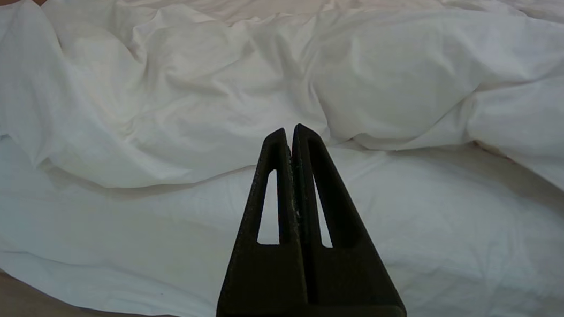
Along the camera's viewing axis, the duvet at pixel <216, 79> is 44.2 cm out.
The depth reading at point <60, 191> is 51.5 cm.
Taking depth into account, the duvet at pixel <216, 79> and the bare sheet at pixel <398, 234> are 31.2 cm apart.
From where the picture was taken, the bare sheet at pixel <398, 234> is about 47.2 cm away.
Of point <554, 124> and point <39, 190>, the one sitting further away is point <39, 190>.
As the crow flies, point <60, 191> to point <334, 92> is 43.9 cm.
